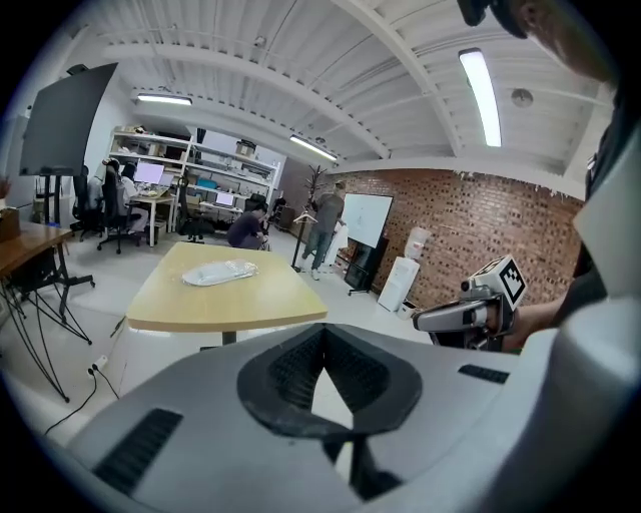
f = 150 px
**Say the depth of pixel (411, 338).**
~1.62 metres.

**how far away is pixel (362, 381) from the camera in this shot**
~0.06 metres.

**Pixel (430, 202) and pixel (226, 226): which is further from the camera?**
Pixel (226, 226).

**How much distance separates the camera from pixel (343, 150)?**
~3.60 metres.

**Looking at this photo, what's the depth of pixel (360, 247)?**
~2.69 metres.

